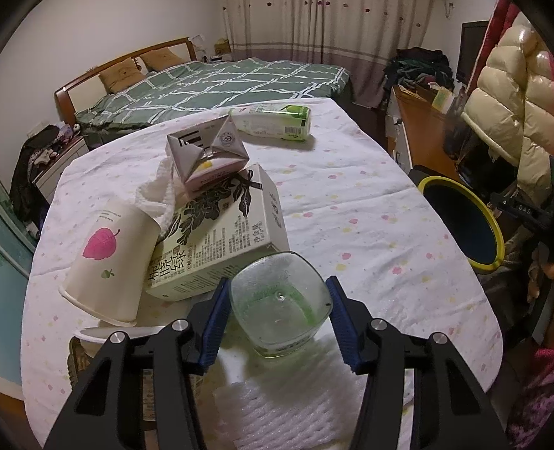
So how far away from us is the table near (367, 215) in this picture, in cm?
The camera is 23.1cm from the table near (367, 215).
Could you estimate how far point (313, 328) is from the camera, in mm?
About 97mm.
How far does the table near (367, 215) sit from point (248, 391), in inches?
8.2in
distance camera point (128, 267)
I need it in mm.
126mm from the camera.
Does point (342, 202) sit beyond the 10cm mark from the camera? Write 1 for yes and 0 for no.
1
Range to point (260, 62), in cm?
Around 179.9cm.
